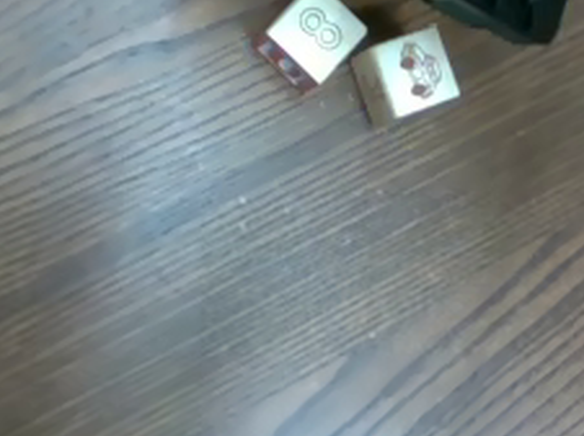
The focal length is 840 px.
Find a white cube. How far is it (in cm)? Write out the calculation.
Location: (404, 73)
Edge pixels: (363, 91), (448, 62)
Span in the image = √((448 − 363)² + (91 − 62)²) = 90 px
Actual span ≈ 3.6 cm
Depth = focal length × actual span / span in the image = 840 × 3.6 / 90 = 33.6 cm
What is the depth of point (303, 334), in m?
0.355
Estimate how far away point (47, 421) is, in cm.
33.9
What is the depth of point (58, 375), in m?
0.341
